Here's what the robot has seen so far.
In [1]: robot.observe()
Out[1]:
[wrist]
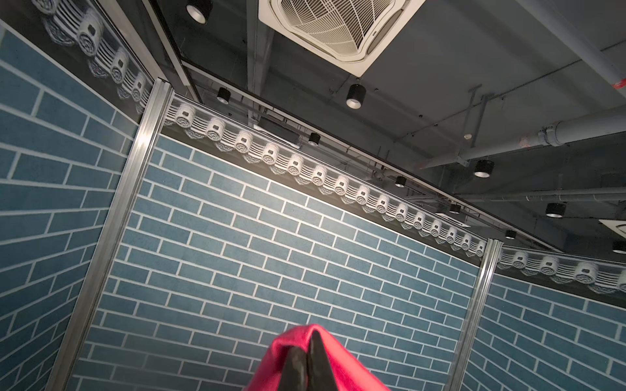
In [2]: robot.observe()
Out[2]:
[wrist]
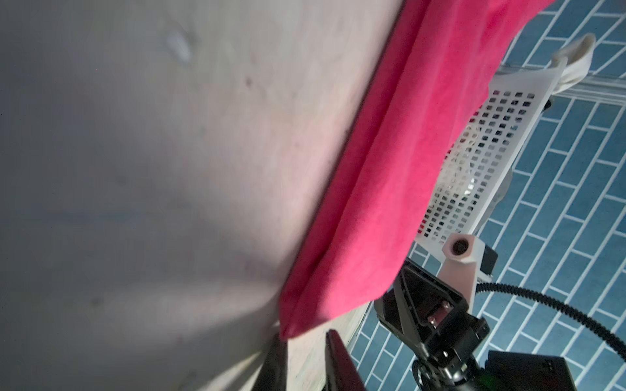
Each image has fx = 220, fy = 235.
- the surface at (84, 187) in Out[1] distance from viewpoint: 0.411 m
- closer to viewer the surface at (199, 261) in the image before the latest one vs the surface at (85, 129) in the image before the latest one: the surface at (85, 129) in the image before the latest one
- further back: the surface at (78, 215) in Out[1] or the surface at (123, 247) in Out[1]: the surface at (123, 247) in Out[1]
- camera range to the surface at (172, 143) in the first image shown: 0.561 m
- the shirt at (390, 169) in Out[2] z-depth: 0.066 m
